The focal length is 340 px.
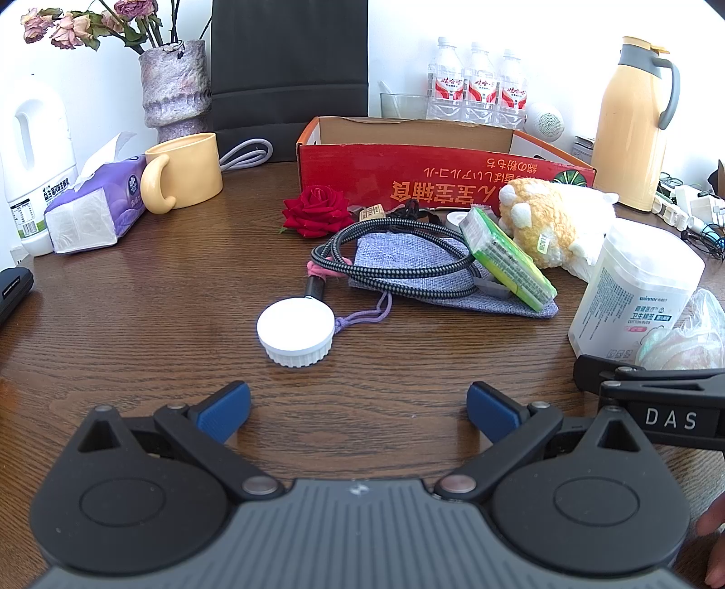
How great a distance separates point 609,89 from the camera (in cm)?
37.0

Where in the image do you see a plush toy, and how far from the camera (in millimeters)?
(543, 222), 215 millimeters

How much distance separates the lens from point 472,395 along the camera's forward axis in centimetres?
13.6

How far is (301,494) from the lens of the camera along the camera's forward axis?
0.056 metres

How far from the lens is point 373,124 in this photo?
470 millimetres

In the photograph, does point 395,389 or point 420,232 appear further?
point 420,232

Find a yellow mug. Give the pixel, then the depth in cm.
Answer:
(183, 171), 33.7 cm

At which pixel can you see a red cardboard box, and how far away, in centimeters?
[408, 181], 30.7 centimeters

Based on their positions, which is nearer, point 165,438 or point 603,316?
point 165,438

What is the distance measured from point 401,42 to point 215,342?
0.598 metres

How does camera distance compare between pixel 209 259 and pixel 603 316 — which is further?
pixel 209 259

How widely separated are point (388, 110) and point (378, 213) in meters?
0.365

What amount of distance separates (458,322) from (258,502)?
0.171 metres

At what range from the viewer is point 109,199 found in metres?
0.265

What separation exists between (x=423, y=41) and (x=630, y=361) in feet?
1.996

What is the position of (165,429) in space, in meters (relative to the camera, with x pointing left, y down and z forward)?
(0.053, 0.034, 0.076)

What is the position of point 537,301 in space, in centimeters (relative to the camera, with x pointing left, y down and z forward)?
(-11.3, -0.1, 19.6)

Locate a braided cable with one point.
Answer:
(394, 272)

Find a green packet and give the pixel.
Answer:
(508, 258)

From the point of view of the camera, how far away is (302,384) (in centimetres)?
16.6

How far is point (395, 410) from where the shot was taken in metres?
0.153

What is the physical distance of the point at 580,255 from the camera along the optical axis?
211 millimetres

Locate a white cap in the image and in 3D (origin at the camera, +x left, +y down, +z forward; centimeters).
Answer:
(297, 333), at (3.3, 1.5, 17.1)
